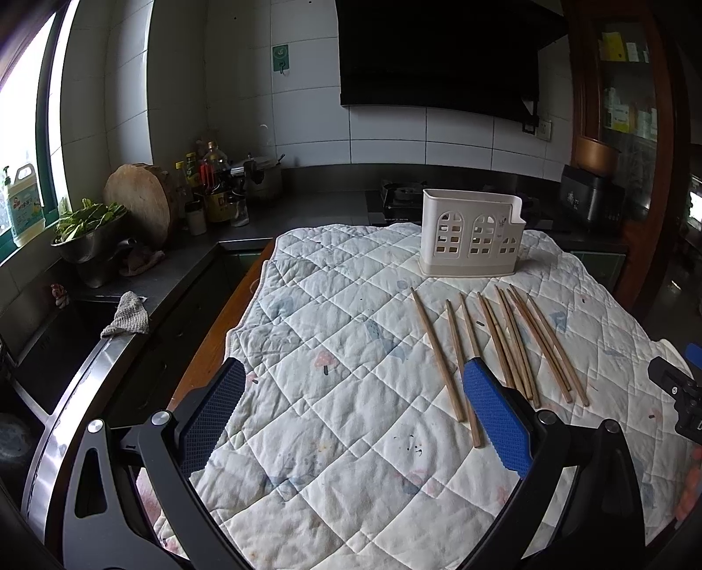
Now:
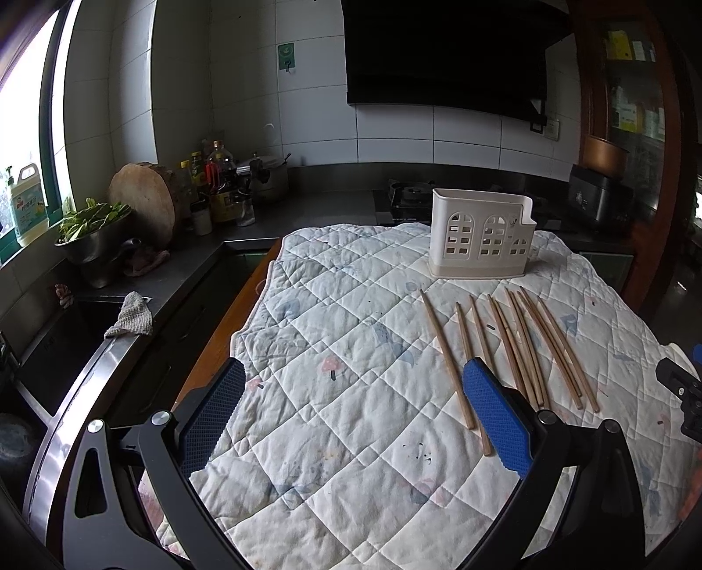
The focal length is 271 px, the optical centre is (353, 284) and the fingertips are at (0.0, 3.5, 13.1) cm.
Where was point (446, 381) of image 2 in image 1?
[436, 375]
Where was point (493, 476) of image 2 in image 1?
[483, 468]
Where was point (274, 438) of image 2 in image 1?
[269, 431]
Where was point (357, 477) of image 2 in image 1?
[350, 468]
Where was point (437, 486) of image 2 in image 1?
[428, 476]
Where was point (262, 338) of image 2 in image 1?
[256, 335]
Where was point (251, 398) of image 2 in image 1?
[246, 393]
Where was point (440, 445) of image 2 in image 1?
[430, 437]
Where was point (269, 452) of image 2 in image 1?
[264, 445]
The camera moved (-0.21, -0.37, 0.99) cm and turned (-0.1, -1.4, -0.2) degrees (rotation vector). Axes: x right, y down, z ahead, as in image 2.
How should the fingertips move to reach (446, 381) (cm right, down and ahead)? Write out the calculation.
Match in image 1: (436, 375)
Lens distortion: small
Corrected for the turn = (436, 375) rotated by (0.1, 1.4, 0.2) degrees = (443, 375)
Parallax in y = 375 - 381 = -6 px, too small to triangulate
Depth by eye ≈ 27.4 cm
Right of the camera ≈ 10.3 cm
Down from the camera ≈ 10.8 cm
From the fingertips = (right, down, depth) - fingertips = (10.3, 10.8, 27.4) - (0.0, 3.5, 13.1) = (10.3, 7.3, 14.3) cm
If I closed now, would that point be between the fingertips? no
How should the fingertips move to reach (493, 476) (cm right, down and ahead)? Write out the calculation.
Match in image 1: (483, 468)
Lens distortion: too large to triangulate
Depth by eye ≈ 17.1 cm
Right of the camera ≈ 12.4 cm
Down from the camera ≈ 17.2 cm
From the fingertips = (right, down, depth) - fingertips = (12.4, 17.2, 17.1) - (0.0, 3.5, 13.1) = (12.4, 13.7, 4.0) cm
If I closed now, would that point be between the fingertips? no
